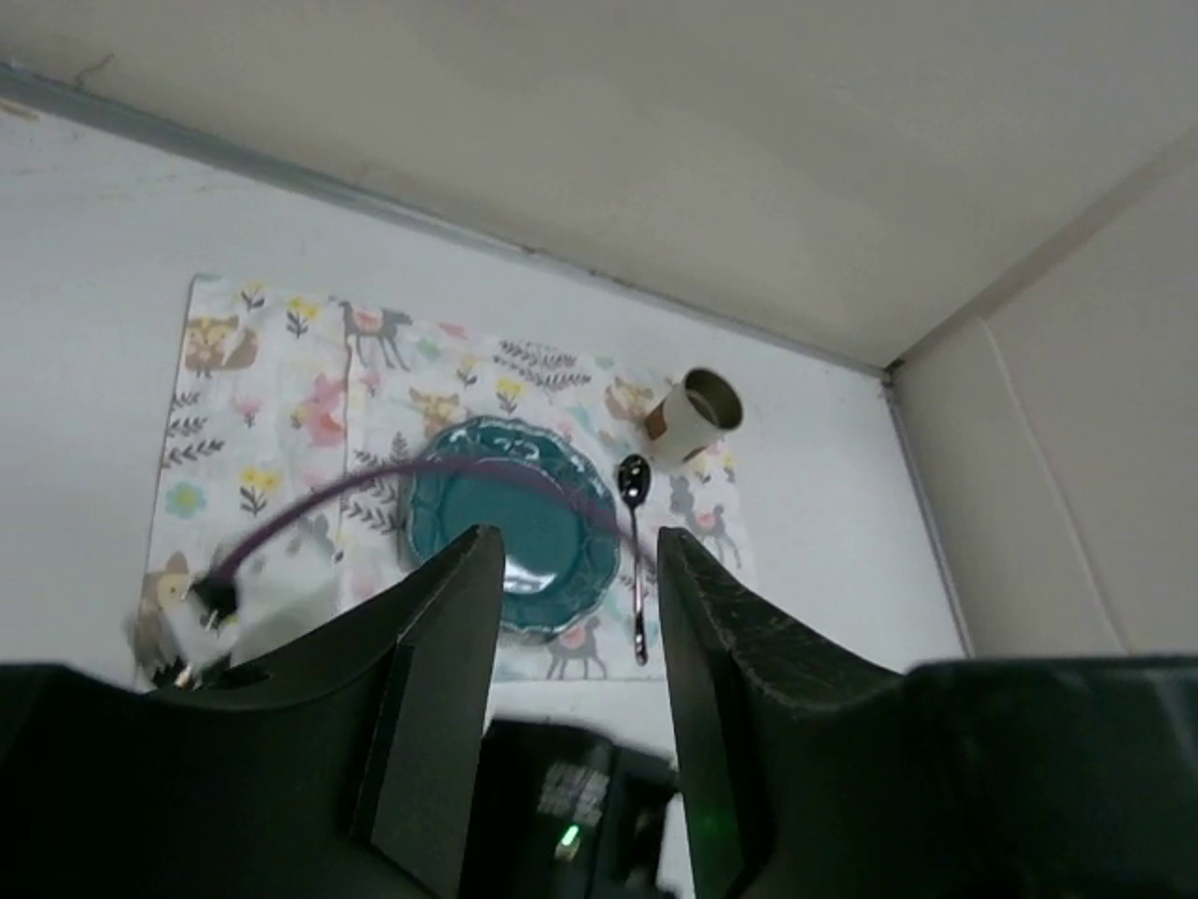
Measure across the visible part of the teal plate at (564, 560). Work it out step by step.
Real span: about 19.9 cm
Opposite edges: (426, 451), (606, 588)
Apparent span = sqrt((606 - 426)^2 + (588 - 451)^2) = 226 px
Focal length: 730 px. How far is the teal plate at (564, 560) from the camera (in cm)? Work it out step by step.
Distance from the camera = focal length * real span / apparent span = 730 * 19.9 / 226 = 64.3 cm
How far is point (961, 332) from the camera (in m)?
1.05
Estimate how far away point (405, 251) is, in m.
0.74
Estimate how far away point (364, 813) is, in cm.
6.7
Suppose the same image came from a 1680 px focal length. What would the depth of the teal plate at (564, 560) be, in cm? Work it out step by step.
Distance from the camera = focal length * real span / apparent span = 1680 * 19.9 / 226 = 147.9 cm
